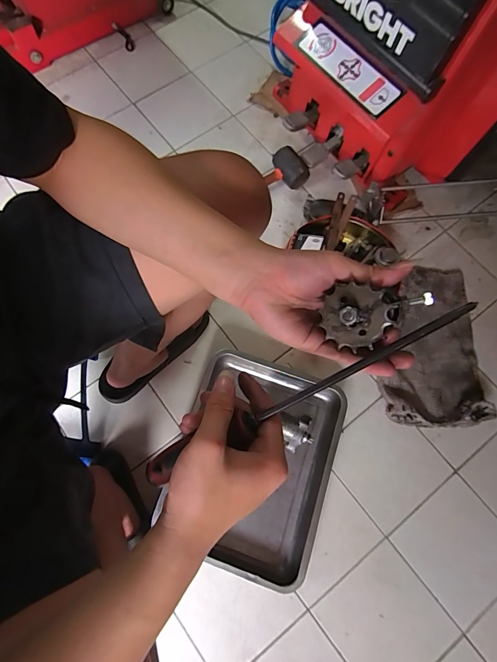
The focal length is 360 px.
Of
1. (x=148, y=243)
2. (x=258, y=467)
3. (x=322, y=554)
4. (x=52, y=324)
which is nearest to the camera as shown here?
(x=258, y=467)

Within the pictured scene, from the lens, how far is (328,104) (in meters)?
0.891

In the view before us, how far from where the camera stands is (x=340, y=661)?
25.85 inches

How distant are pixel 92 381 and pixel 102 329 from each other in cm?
38.1

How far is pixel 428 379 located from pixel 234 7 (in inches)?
45.56

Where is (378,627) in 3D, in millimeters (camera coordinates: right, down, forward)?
(231, 541, 680)

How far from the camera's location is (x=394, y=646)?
2.212ft

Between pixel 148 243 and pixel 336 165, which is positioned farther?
pixel 336 165

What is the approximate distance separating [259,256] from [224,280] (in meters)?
0.037

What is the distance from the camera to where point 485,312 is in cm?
88.6

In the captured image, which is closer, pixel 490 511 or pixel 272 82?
pixel 490 511

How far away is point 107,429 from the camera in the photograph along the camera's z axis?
722 millimetres

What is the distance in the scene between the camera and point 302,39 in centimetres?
80.3

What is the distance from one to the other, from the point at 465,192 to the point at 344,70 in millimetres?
455

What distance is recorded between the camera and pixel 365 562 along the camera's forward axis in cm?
70.7

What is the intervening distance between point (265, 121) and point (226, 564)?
104.1 cm

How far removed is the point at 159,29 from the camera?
104.6 cm

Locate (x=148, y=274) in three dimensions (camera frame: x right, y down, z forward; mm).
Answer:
(-113, -63, 394)

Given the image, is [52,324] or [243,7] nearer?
[52,324]

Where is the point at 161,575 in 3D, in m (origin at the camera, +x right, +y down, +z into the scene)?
(-0.059, 0.160, 0.231)

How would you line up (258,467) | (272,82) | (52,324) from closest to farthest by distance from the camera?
(258,467)
(52,324)
(272,82)

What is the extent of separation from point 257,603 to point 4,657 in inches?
20.92

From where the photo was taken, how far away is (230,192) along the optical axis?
388 mm
